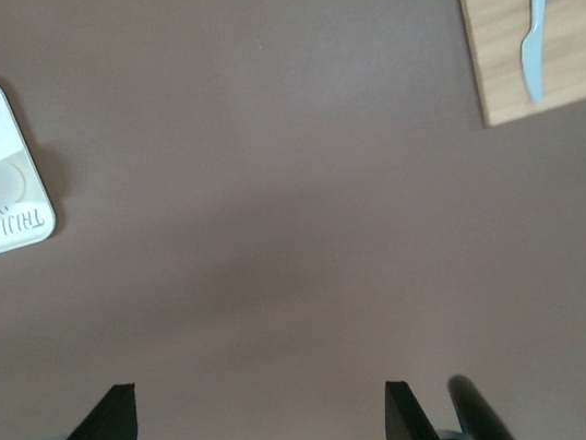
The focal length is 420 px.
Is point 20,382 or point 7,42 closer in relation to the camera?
point 7,42

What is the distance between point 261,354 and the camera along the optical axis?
23.60 inches

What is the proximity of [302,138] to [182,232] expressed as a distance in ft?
0.662

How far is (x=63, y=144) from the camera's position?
1.790ft

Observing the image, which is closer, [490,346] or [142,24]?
[142,24]

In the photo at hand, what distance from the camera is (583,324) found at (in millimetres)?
576

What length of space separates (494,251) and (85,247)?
1.813ft

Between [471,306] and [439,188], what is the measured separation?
0.172 meters

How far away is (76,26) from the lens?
0.515 m

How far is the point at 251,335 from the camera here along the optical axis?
0.594m

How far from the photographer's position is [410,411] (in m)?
0.123

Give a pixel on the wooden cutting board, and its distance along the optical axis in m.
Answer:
[558,54], 0.494 m

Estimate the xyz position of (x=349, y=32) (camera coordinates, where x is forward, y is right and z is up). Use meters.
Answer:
(0.508, 0.067, 0.223)

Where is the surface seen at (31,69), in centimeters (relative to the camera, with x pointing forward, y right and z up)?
(52.7, -32.8, 18.9)

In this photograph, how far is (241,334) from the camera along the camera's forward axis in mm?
594

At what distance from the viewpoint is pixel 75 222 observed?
567 mm

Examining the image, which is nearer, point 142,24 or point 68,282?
point 142,24

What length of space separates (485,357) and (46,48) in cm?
70.9
